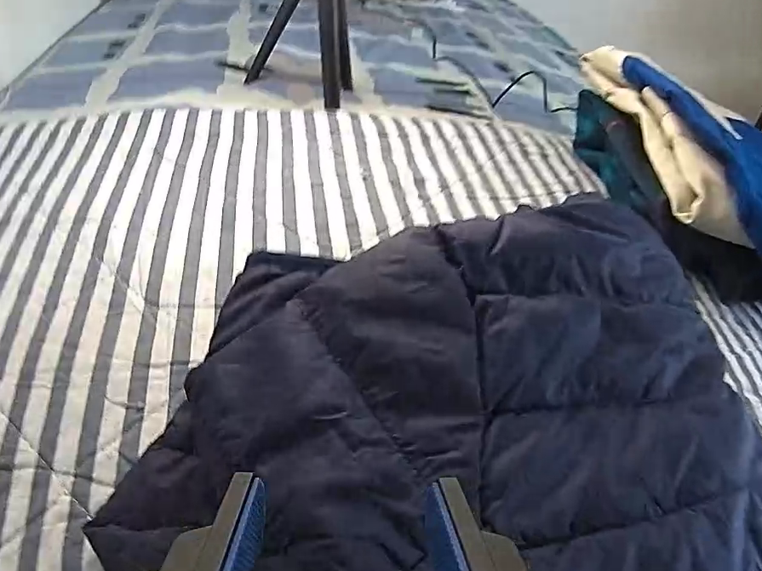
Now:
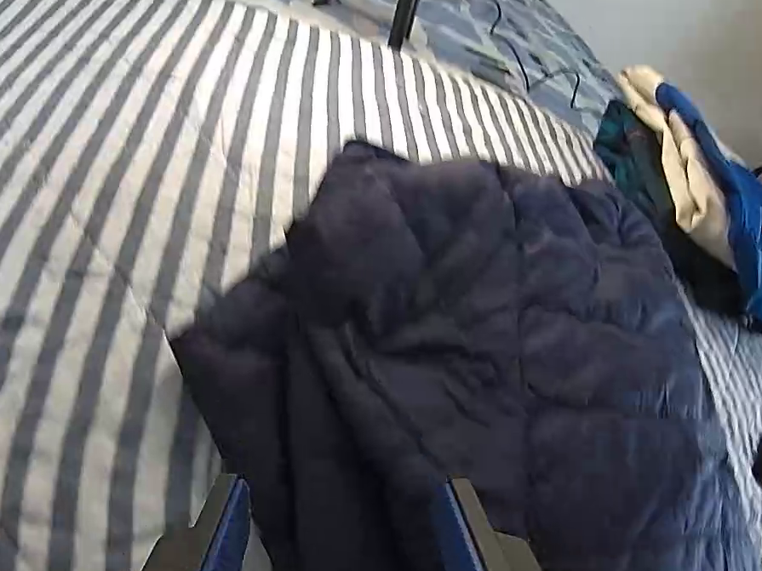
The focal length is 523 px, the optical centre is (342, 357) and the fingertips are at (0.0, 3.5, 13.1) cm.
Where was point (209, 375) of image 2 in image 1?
[120, 560]
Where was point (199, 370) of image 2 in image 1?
[112, 556]
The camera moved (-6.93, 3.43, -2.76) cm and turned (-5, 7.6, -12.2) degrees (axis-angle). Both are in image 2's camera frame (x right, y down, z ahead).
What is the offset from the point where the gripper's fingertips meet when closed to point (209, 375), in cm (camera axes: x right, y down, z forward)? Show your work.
Match in image 1: (120, 560)
Lens distortion: too large to triangulate
Estimated depth ≈ 19.7 cm
Right of the camera ≈ -5.2 cm
Down from the camera ≈ 0.7 cm
From the fingertips = (right, down, depth) - fingertips = (-5.2, 0.7, 19.7) - (0.0, 3.5, 13.1) = (-5.2, -2.8, 6.6) cm
Would closing now pinch that exact spot? no
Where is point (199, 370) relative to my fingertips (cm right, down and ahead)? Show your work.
Match in image 1: (112, 556)
Lens distortion: too large to triangulate
Estimated depth ≈ 19.7 cm
Right of the camera = (x - centre x) · depth / focal length = (199 - 342) · 19.7 / 523 = -5.4 cm
Down from the camera = (y - centre y) · depth / focal length = (370 - 357) · 19.7 / 523 = 0.5 cm
From the fingertips = (right, down, depth) - fingertips = (-5.4, 0.5, 19.7) - (0.0, 3.5, 13.1) = (-5.4, -3.0, 6.6) cm
Would closing now pinch that exact spot? no
